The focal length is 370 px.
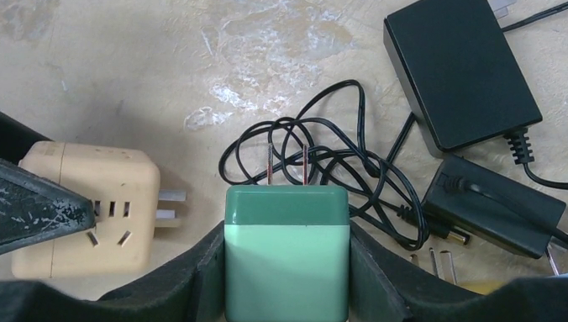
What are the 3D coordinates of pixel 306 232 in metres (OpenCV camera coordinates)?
(0.007, 0.022, 0.114)

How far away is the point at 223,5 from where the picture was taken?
23.9 cm

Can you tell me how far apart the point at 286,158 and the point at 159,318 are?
148 millimetres

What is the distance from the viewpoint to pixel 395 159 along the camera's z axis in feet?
0.635

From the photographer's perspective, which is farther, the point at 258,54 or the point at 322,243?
the point at 258,54

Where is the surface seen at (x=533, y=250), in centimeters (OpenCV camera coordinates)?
(9.8, 3.5, 13.9)

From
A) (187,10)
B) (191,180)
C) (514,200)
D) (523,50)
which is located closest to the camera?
(514,200)

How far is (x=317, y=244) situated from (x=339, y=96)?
11.5cm

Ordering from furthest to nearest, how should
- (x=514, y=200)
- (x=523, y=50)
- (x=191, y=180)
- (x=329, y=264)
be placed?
(x=191, y=180)
(x=523, y=50)
(x=514, y=200)
(x=329, y=264)

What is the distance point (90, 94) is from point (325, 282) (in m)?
0.224

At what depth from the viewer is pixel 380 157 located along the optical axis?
19.6 cm

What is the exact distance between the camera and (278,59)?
22.2 centimetres

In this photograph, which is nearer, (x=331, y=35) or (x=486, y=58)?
(x=486, y=58)

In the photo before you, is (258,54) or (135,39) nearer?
(258,54)

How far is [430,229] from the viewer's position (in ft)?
0.574

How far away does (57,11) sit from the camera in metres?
0.279

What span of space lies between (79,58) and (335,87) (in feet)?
0.620

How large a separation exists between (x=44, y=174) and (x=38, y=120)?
0.402 feet

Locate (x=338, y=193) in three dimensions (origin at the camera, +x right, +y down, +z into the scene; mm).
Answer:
(18, 11, 118)

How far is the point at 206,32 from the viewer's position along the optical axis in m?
0.239

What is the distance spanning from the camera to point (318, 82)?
8.36 inches

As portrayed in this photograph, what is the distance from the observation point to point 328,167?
0.199 metres

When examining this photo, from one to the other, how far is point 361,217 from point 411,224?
2.5cm
